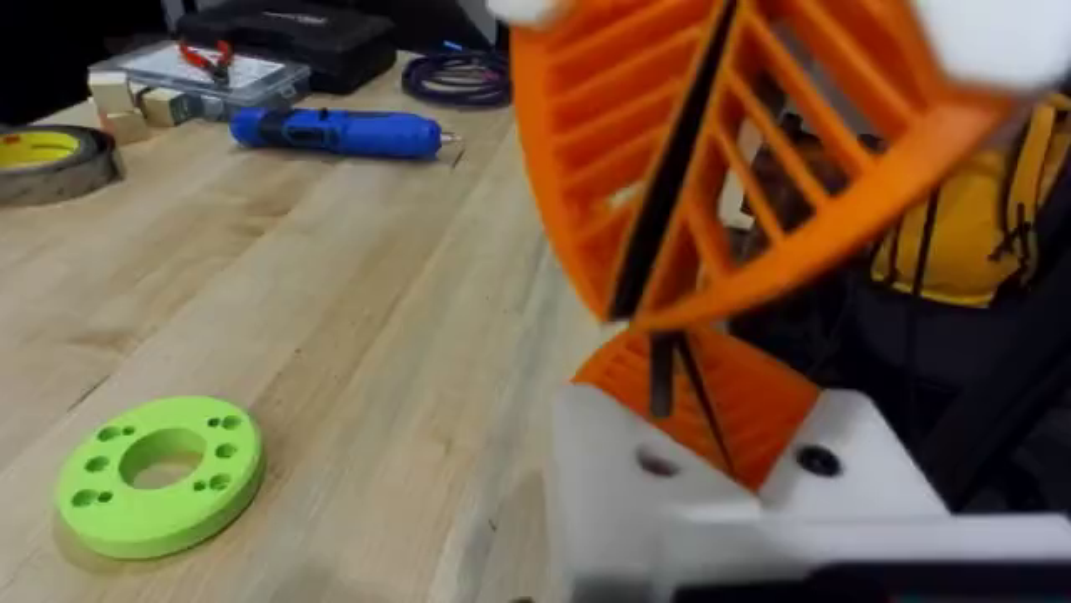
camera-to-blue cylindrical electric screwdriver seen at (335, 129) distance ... 24 inches
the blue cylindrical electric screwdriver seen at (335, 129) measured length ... 8 inches
